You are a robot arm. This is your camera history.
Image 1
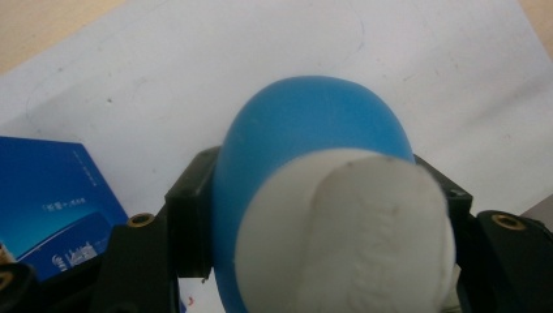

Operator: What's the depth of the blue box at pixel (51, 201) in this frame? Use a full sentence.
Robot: The depth of the blue box at pixel (51, 201) is 24.9 centimeters.
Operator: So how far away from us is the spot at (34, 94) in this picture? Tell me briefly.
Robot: The depth at the spot at (34, 94) is 34.4 centimeters.
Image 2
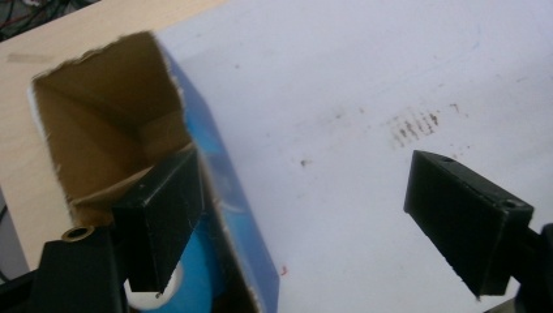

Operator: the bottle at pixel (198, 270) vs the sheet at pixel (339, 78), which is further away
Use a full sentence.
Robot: Seen from the camera, of the bottle at pixel (198, 270) and the sheet at pixel (339, 78) the further one is the sheet.
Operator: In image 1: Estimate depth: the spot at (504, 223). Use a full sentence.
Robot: The z-distance from the camera to the spot at (504, 223) is 7.3 centimeters.
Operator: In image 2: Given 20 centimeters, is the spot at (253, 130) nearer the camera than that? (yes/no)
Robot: No
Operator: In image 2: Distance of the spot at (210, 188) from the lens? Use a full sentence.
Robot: The camera sees the spot at (210, 188) at a depth of 19.9 centimeters.
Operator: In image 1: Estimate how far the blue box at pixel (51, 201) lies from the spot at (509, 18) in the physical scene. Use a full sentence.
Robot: The spot at (509, 18) and the blue box at pixel (51, 201) sit about 56.5 centimeters from each other.
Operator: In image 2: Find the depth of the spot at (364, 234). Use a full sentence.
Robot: The camera is separated from the spot at (364, 234) by 35.3 centimeters.
